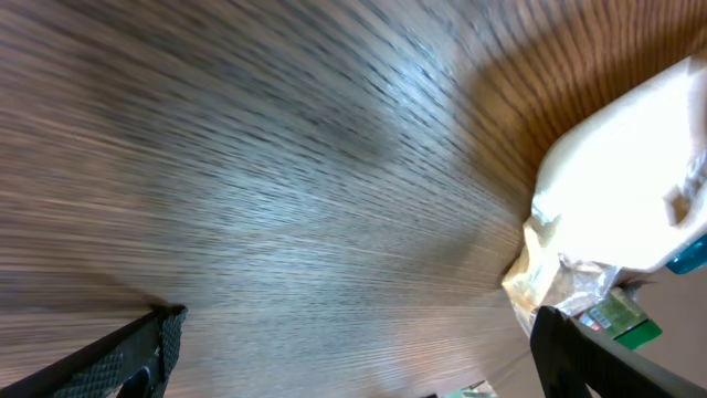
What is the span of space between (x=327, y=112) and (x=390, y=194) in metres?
0.038

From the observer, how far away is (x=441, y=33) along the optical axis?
0.070m

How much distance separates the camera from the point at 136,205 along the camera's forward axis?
0.068m

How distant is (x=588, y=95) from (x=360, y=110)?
8.1 centimetres

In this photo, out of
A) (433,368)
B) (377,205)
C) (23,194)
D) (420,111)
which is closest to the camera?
(23,194)

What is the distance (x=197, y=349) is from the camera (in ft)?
0.397

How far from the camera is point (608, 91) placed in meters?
0.115

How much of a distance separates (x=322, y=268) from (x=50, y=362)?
0.075 metres

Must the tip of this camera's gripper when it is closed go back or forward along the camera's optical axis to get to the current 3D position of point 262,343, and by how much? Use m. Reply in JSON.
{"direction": "forward", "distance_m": 0.044}

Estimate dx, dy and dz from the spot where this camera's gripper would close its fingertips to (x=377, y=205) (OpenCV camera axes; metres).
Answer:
(0.007, -0.032, 0.009)

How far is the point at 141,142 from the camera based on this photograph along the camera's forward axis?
0.060 meters

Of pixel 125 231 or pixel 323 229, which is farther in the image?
pixel 323 229

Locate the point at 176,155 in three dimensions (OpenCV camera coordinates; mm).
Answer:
(-32, -8, 65)

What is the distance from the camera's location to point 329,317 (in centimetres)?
15.0

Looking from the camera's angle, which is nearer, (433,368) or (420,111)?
(420,111)

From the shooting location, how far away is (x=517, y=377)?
2.679 feet

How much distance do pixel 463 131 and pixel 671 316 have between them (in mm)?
714

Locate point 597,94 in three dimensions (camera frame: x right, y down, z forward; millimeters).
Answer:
(77, -34, 114)

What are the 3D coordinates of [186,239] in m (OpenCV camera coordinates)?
(-0.038, 0.009, 0.081)

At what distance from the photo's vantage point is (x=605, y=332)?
52.4 centimetres

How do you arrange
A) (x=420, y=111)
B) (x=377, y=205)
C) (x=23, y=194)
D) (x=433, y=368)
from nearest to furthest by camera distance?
(x=23, y=194) < (x=420, y=111) < (x=377, y=205) < (x=433, y=368)

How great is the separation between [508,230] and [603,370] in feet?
0.340

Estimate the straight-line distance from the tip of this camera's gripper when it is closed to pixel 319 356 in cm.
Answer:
9.8

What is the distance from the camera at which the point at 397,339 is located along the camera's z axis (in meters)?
0.221

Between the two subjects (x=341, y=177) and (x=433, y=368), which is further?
(x=433, y=368)

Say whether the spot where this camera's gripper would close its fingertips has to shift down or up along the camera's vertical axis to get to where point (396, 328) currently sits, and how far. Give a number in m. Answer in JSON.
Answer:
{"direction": "down", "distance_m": 0.040}

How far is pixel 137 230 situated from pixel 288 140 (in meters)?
0.036
